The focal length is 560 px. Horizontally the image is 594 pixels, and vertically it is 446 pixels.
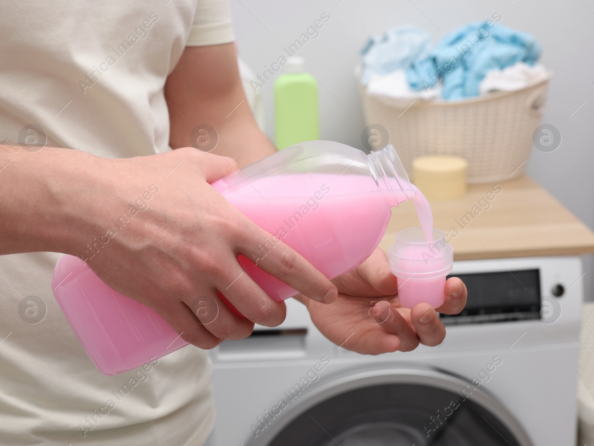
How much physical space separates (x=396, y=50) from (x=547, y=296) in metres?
0.68

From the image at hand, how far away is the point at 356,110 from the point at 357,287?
1.08 meters

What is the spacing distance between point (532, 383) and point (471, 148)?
1.82ft

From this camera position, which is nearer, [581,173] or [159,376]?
[159,376]

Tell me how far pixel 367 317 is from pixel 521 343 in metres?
0.67

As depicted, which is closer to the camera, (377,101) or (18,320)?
(18,320)

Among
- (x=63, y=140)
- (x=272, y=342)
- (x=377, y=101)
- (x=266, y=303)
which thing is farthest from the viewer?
(x=377, y=101)

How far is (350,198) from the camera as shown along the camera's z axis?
506 mm

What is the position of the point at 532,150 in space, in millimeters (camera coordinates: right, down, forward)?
(718, -219, 1701)

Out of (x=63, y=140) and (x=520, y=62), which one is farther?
(x=520, y=62)

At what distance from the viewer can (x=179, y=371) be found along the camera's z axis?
26.6 inches

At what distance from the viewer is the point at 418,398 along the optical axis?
118 centimetres

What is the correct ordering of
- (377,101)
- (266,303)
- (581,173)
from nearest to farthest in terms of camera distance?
1. (266,303)
2. (377,101)
3. (581,173)

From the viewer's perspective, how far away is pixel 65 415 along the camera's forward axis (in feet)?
1.99

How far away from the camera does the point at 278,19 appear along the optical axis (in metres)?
1.54

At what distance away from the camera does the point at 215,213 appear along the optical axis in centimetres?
42

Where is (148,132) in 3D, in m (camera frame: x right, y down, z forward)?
(-0.17, -0.10, 0.63)

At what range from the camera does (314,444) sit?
1.19 meters

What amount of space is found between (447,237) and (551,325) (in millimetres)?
279

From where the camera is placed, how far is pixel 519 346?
3.83ft

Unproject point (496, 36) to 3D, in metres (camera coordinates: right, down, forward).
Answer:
(0.48, -0.45, 1.35)

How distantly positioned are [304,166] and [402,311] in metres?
0.21

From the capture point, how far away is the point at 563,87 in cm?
167
